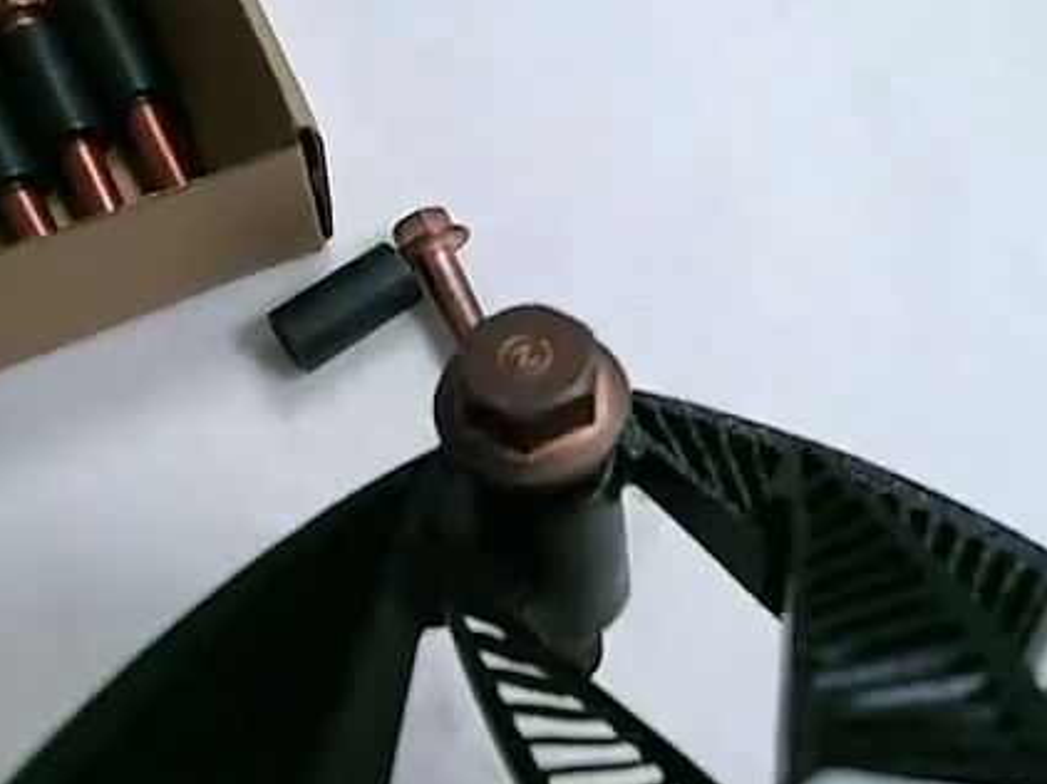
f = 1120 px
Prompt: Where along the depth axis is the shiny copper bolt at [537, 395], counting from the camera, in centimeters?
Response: Estimated at 12.1 cm.

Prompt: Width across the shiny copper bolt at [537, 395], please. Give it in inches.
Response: roughly 0.8 in

